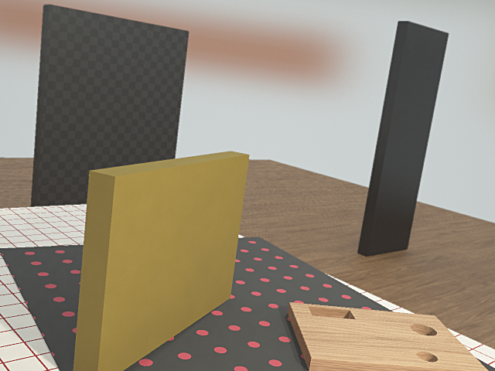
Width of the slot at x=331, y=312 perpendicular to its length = 2.2cm
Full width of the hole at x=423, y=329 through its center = 2.5cm
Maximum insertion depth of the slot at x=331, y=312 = 0.9cm
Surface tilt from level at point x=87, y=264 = 90 deg
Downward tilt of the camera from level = 11 deg
